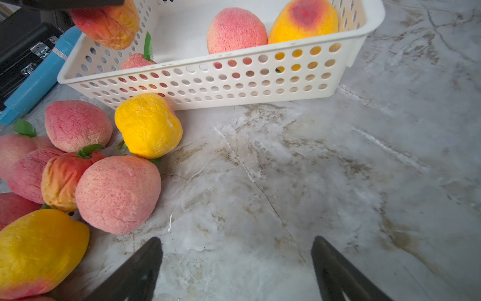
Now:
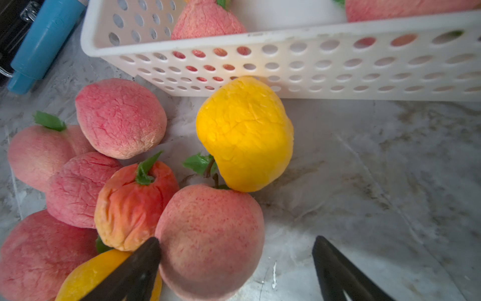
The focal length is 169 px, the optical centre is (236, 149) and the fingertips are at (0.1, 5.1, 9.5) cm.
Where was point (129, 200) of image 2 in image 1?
[66, 163]
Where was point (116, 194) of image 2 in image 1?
[58, 159]
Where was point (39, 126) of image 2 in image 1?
[16, 134]
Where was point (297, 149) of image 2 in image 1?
[192, 138]
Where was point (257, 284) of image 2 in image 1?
[158, 231]
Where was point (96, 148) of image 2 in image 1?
[54, 143]
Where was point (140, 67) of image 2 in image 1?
[94, 91]
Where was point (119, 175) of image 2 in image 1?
[65, 153]
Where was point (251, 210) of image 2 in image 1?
[143, 163]
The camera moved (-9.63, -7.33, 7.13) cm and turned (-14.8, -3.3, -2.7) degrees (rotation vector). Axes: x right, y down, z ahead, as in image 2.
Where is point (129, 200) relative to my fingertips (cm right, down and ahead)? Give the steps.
Same point in image 1: (66, 163)
Lens distortion: small
Corrected for the turn = (66, 163) rotated by (14.8, 3.3, 2.7) degrees = (82, 112)
Shift in y = 112 - 200 = -88 px
Pixels from centre = 112 - 149 = -37 px
Depth = (focal length * move down - pixels from centre * move ahead) / shift = (169 * (-7.33) - (-37) * 7.13) / (-88) = (-1238.77 - (-263.81)) / (-88) = -974.96 / (-88) = 11.1 cm
Right of the camera ~ -7.0 cm
Down from the camera ~ 3.1 cm
From the fingertips = (right, down, depth) - fingertips = (-7.0, 3.1, 11.1) - (0.1, 5.1, 9.5) = (-7.1, -2.0, 1.6) cm
Between the fingers? no
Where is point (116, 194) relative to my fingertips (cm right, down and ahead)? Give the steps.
Same point in image 1: (58, 159)
Lens distortion: small
Corrected for the turn = (58, 159) rotated by (14.8, 3.3, 2.7) degrees = (74, 108)
Shift in y = 108 - 194 = -86 px
Pixels from centre = 108 - 149 = -41 px
Depth = (focal length * move down - pixels from centre * move ahead) / shift = (169 * (-7.33) - (-41) * 7.13) / (-86) = (-1238.77 - (-292.33)) / (-86) = -946.44 / (-86) = 11.0 cm
Right of the camera ~ -7.9 cm
Down from the camera ~ 2.7 cm
From the fingertips = (right, down, depth) - fingertips = (-7.9, 2.7, 11.0) - (0.1, 5.1, 9.5) = (-8.0, -2.4, 1.5) cm
Between the fingers? no
